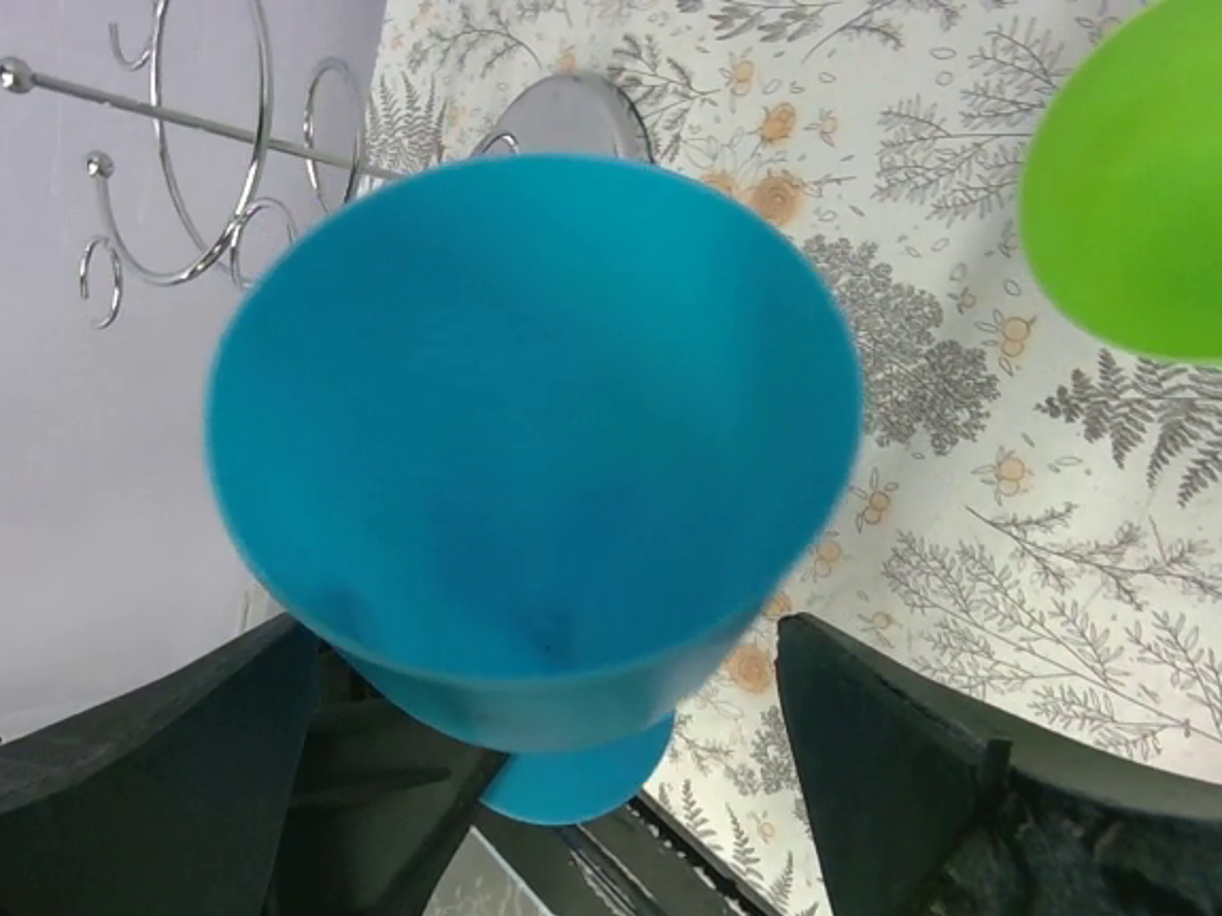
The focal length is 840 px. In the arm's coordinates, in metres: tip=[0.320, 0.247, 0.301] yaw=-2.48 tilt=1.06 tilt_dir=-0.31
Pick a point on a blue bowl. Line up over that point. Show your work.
Blue bowl: at (534, 409)
Spot straight below the gripper: (658, 602)
Offset right in the picture ≈ -0.013 m
Offset up in the picture ≈ 0.040 m
Picture right, in the arm's axes = (cos(yaw), sin(yaw)) = (cos(-2.48), sin(-2.48)) = (-0.789, -0.614)
Picture up, in the arm's axes = (-sin(yaw), cos(yaw)) = (0.614, -0.789)
Move = offset right × picture right + offset up × picture up = -0.013 × (-0.789, -0.614) + 0.040 × (0.614, -0.789) = (0.035, -0.024) m
Target = tip + move = (0.320, 0.247) + (0.035, -0.024) = (0.355, 0.223) m
Distance to move = √(0.035² + (-0.024)²) = 0.042 m
Lined up before the move (within 0.02 m)? 0.042 ≥ 0.02, so no
